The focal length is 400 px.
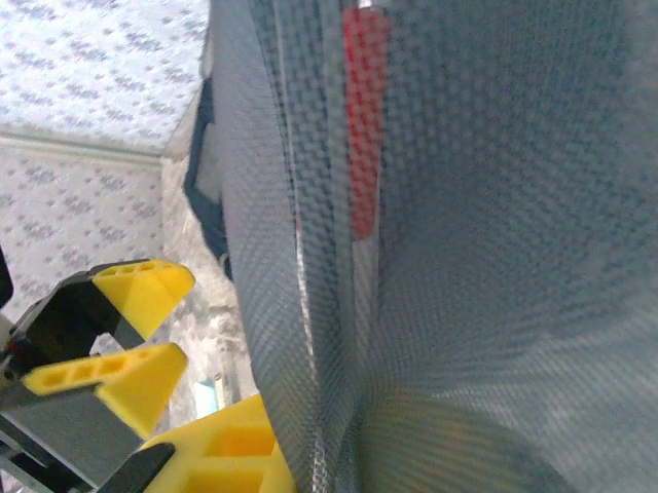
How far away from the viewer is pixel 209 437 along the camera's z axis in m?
0.066

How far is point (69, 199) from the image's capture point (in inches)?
32.21

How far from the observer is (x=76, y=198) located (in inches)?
32.52

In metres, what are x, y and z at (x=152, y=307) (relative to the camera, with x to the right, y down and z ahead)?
(-0.108, 0.037, 0.243)

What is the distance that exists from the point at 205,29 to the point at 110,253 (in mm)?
514

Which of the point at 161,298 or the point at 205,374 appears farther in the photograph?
the point at 205,374

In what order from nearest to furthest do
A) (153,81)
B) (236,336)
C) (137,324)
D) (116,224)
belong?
(137,324) → (236,336) → (153,81) → (116,224)

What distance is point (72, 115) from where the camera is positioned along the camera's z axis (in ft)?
2.447

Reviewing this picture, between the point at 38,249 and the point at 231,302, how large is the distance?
0.501m

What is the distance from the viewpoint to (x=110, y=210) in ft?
2.818

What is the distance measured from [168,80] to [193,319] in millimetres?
406

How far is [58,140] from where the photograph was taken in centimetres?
80.9

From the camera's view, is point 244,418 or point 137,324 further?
point 137,324

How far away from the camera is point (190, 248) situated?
0.692 meters

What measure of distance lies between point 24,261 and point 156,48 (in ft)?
1.591

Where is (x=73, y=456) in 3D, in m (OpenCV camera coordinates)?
(-0.096, 0.078, 0.148)

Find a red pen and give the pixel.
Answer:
(362, 124)

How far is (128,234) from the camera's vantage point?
87.0 centimetres
